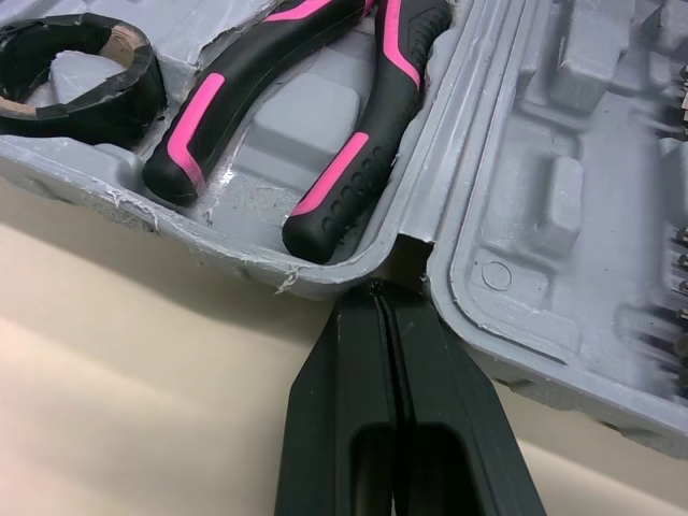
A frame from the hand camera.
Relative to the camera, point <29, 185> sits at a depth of 0.102 metres.
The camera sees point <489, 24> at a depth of 0.124 metres.
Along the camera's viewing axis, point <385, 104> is 0.105 metres out.
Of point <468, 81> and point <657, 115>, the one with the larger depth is point <657, 115>.
